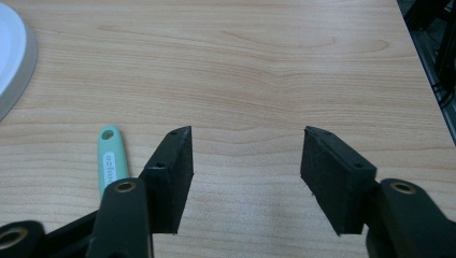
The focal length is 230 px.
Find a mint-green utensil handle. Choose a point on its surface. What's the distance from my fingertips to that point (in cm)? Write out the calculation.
Where the fingertips would meet: at (246, 142), depth ≈ 11.2 cm
Mint-green utensil handle: at (113, 166), depth ≈ 14.1 cm
Forward = object depth − fingertip depth = 14.1 − 11.2 = 2.9 cm
Right of the fingertips ≈ -7.8 cm
Down from the fingertips ≈ 1.6 cm
Straight-line distance = √(forward² + right² + down²) = √(2.9² + (-7.8)² + 1.6²) = 8.5 cm
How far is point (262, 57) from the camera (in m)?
0.191
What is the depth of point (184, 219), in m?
0.131
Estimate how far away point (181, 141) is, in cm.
8.7
